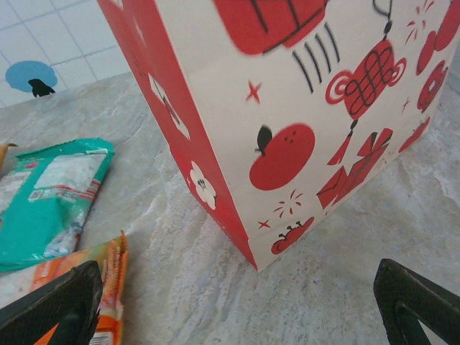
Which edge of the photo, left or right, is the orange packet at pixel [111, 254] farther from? right
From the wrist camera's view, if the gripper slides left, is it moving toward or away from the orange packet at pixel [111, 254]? toward
